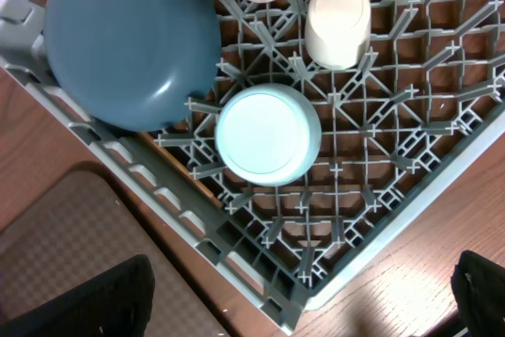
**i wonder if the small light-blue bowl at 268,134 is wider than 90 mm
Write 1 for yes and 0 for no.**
1

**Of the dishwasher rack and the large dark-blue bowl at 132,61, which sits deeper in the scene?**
the dishwasher rack

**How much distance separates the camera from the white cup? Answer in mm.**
286 mm

